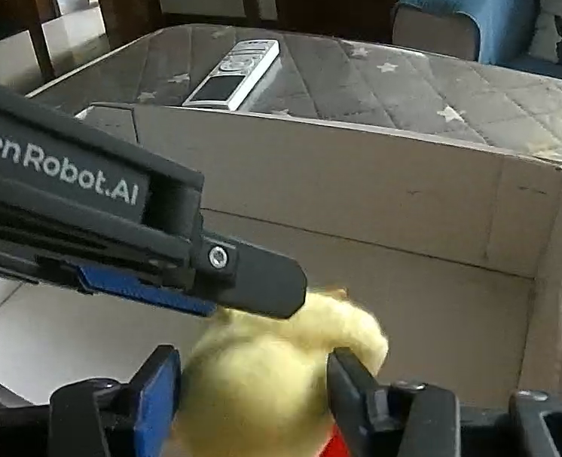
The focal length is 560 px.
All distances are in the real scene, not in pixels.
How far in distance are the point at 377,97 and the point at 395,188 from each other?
206 mm

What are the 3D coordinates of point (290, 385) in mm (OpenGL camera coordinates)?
(3, -40, -140)

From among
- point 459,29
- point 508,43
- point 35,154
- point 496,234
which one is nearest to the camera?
point 35,154

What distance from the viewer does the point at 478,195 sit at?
26.4 cm

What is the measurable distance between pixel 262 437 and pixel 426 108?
366 mm

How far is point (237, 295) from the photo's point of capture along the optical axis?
0.481 ft

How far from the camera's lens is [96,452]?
0.234ft

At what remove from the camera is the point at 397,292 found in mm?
277

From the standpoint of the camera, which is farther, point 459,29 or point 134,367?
point 459,29

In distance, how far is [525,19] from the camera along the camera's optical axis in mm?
1324

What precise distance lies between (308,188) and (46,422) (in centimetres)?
23.8

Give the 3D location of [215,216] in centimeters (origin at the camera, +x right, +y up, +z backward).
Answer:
(-4.0, 0.7, -34.4)

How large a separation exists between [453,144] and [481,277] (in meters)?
0.071

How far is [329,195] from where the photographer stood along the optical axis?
0.305 meters

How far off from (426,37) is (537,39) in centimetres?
38.8

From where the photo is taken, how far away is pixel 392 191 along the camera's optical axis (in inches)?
11.25

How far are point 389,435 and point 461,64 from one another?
1.601 ft

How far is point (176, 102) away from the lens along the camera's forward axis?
0.512 m

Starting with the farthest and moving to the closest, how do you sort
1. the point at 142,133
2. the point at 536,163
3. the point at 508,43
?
the point at 508,43 > the point at 142,133 > the point at 536,163

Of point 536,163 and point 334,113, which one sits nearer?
point 536,163

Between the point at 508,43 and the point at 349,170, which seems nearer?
the point at 349,170

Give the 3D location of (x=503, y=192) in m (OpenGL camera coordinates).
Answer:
(0.108, 0.017, -0.257)

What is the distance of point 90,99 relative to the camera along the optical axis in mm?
552
